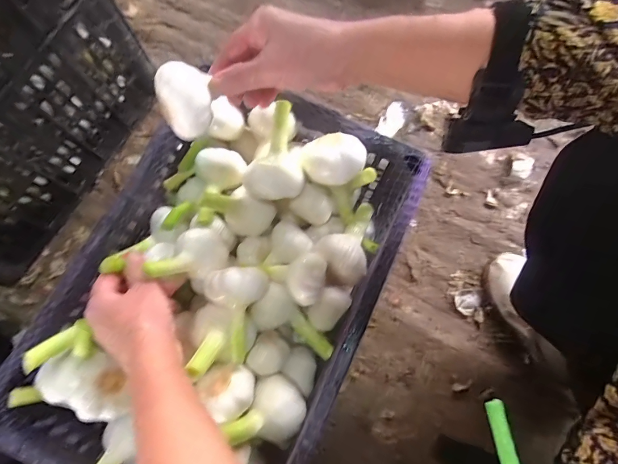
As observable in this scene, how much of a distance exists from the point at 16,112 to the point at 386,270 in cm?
49.6

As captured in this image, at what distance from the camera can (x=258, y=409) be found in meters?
0.352

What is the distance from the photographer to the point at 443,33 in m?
0.259

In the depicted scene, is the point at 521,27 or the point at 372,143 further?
the point at 372,143

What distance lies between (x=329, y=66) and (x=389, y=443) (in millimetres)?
522

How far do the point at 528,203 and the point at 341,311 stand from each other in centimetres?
42.5

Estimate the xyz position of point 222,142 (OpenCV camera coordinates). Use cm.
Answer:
(-10.4, -10.8, 43.4)

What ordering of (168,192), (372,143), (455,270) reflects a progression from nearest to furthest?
(372,143)
(168,192)
(455,270)

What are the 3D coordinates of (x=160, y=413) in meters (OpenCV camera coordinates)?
(-0.098, 0.120, 0.237)

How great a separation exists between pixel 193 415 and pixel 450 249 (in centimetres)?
48.6

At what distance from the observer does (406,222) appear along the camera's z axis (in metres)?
0.375

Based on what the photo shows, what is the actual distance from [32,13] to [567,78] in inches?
21.09

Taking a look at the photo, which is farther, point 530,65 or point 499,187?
point 499,187

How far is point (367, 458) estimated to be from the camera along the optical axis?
533mm

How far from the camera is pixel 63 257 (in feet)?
1.911

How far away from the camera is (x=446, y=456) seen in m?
0.419

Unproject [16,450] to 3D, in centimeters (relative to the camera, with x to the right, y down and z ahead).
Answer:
(-26.4, 19.7, 32.4)

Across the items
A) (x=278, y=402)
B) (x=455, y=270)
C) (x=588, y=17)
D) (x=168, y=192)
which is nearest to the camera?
(x=588, y=17)

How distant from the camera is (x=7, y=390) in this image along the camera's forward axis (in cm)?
33.9

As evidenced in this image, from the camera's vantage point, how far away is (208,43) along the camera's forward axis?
68.0 cm

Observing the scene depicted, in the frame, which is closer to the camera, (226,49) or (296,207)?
(226,49)

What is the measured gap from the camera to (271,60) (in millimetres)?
282

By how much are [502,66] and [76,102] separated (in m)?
0.553
